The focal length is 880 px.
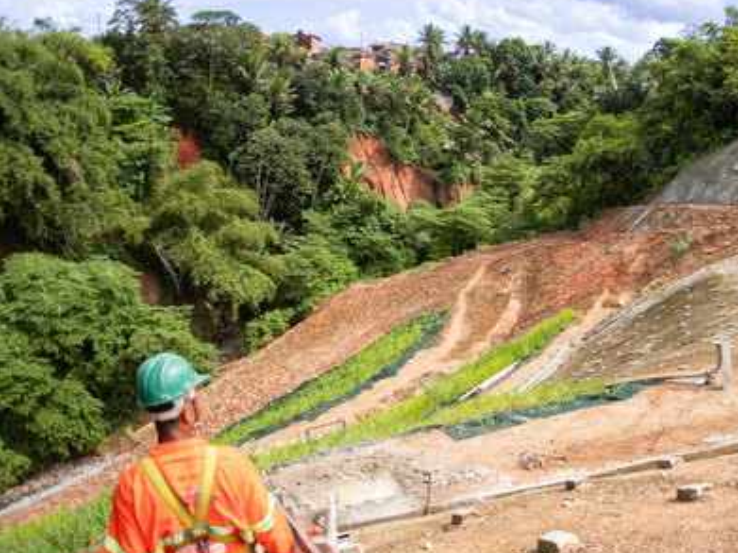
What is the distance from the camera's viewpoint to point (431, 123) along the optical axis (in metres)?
56.5

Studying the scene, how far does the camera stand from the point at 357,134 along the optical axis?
51.1m

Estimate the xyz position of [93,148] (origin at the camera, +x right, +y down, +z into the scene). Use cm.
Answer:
(-1002, -478, 3498)

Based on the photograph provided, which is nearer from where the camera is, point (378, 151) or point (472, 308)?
point (472, 308)

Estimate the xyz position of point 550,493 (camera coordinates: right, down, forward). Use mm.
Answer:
(2039, 2443, 9672)

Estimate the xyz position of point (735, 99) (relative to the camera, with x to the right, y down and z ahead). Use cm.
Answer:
(1485, -726, 3387)

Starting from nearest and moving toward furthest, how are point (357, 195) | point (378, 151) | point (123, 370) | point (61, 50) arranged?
point (123, 370), point (61, 50), point (357, 195), point (378, 151)

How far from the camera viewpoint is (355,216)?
142 feet

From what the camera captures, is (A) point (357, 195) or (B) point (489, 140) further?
(B) point (489, 140)

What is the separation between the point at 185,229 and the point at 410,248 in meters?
12.6

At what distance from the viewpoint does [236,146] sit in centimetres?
4509

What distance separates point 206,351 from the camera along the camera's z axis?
27271 mm

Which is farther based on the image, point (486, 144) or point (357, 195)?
point (486, 144)

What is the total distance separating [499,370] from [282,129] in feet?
87.9

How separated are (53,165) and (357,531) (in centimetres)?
2587

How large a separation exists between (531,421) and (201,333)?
25.3m

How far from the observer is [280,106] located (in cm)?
4693

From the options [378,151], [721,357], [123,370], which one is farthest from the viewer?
[378,151]

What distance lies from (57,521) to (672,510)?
10.3 metres

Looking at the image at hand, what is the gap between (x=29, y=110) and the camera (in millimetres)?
30340

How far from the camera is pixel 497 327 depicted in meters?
25.7

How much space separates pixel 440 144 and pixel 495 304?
30351mm

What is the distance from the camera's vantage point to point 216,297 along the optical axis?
34.8 metres
